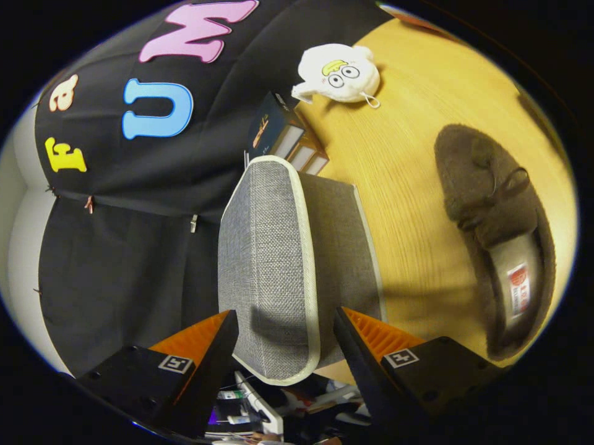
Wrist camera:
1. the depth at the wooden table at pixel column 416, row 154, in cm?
23 centimetres
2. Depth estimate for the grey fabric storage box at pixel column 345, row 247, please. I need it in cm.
24 centimetres
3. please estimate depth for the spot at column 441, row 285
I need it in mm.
175 millimetres
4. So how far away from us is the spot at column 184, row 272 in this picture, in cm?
96 centimetres
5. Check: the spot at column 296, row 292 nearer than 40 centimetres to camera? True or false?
True
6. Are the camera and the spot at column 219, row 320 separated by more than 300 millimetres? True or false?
False
